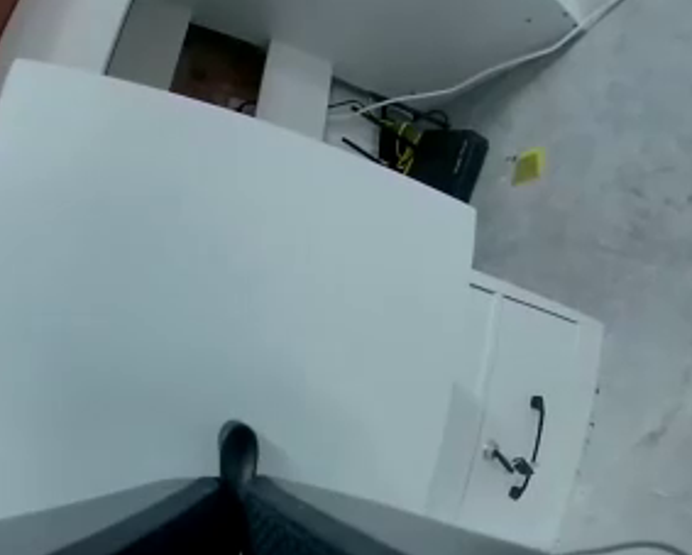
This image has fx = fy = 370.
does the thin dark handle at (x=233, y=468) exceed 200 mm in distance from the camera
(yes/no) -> no
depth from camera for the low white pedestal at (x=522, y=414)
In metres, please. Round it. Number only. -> 0.39
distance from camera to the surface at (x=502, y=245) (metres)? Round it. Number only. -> 0.69
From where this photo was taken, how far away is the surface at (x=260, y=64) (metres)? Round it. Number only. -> 0.80
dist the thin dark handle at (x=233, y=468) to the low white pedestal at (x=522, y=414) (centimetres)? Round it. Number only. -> 38
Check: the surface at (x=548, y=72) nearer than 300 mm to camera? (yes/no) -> no
